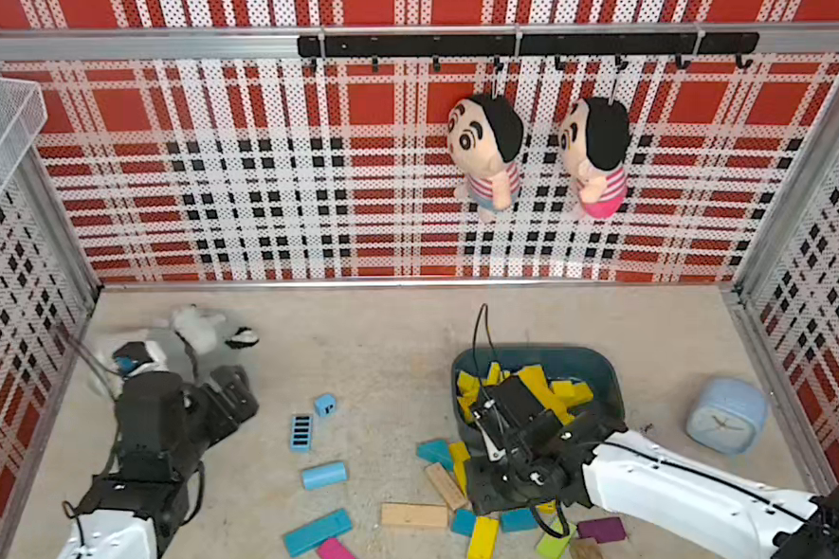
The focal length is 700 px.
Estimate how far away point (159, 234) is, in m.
1.21
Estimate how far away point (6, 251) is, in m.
1.03
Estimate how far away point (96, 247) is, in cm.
120.9
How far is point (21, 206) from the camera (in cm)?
107.9
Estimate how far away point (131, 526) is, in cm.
58.0
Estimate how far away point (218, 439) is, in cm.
78.4
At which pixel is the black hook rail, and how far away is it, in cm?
(311, 47), 89.7 cm
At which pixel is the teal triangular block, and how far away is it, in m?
(437, 450), 0.996 m
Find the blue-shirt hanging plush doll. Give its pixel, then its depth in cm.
(484, 132), 92.6 cm
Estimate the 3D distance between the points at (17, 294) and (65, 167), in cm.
21.0
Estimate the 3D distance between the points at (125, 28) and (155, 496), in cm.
64.3
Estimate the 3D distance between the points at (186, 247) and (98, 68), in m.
0.34
